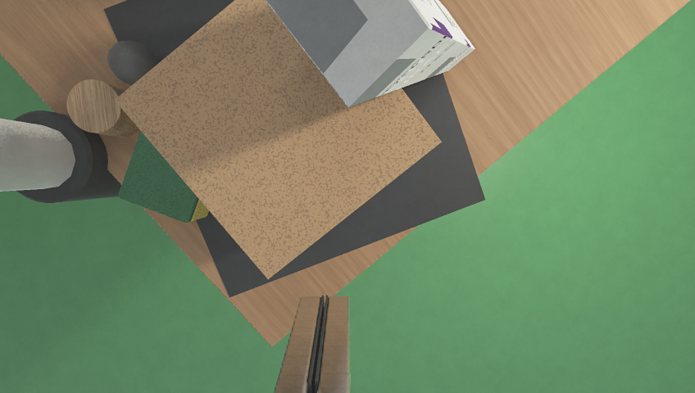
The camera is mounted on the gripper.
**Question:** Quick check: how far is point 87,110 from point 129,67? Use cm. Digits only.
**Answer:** 5.8

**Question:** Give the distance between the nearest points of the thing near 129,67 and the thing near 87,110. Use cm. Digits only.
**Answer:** 0.9

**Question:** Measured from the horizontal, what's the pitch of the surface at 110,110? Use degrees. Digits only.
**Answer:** 0

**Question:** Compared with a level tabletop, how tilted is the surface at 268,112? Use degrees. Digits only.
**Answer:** 0

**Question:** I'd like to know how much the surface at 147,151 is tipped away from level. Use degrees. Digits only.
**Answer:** 0

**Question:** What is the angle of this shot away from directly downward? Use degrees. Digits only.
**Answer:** 5

